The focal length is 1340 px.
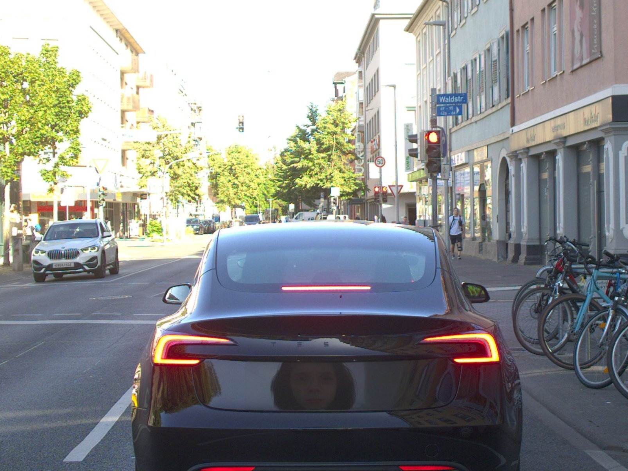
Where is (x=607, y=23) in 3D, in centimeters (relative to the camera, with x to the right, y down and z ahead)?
(628, -451, 2872)

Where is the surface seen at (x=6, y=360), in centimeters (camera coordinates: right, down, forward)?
(-324, 131, 1420)

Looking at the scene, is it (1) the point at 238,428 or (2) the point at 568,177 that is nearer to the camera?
(1) the point at 238,428

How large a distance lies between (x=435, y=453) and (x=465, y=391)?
302mm

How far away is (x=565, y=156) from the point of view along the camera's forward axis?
35.0m

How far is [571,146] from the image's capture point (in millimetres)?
32470

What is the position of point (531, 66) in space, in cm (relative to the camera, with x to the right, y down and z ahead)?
(629, -485, 3886)

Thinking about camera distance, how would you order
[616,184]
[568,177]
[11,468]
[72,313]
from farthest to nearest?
1. [568,177]
2. [616,184]
3. [72,313]
4. [11,468]

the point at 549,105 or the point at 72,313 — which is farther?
the point at 549,105

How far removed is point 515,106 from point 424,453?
36.4 m

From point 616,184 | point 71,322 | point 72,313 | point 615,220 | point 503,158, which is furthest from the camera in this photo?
point 503,158

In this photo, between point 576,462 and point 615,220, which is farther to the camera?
point 615,220

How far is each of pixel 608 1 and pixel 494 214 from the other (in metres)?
19.2

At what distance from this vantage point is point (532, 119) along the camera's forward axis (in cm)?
3846

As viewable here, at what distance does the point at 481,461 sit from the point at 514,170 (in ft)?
122

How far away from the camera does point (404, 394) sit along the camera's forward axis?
225 inches

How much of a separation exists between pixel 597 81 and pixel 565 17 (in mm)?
4599

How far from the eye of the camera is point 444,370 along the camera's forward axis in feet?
18.8

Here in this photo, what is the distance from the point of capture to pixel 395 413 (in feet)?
18.7

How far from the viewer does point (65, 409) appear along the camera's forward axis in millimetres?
10487

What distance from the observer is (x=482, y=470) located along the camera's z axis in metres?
5.64

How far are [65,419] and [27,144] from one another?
35419 millimetres

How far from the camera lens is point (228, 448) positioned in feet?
18.7
